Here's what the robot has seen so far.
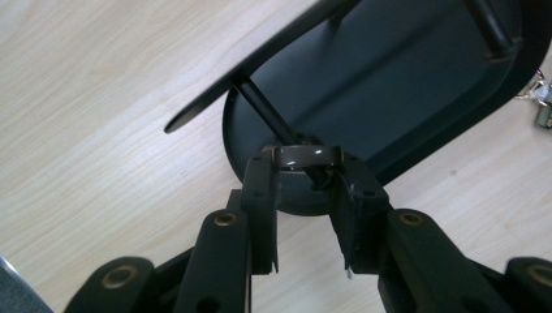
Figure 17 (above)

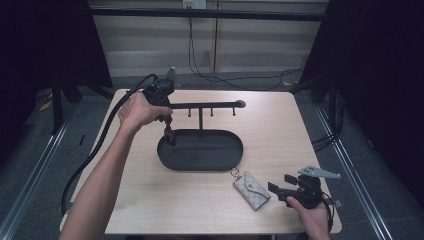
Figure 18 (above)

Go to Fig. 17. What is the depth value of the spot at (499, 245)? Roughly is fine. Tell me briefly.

The depth of the spot at (499, 245) is 11 inches.

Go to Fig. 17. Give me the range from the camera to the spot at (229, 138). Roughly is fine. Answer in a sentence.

Relative to the camera, the spot at (229, 138) sits at a depth of 10 inches.

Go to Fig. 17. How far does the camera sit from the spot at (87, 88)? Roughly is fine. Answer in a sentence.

The distance from the camera to the spot at (87, 88) is 10 inches.

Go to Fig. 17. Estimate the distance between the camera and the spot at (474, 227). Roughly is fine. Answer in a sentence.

The spot at (474, 227) appears at a camera distance of 11 inches.

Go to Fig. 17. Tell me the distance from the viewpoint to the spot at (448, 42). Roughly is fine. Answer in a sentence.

Measured from the camera, the spot at (448, 42) is 10 inches away.

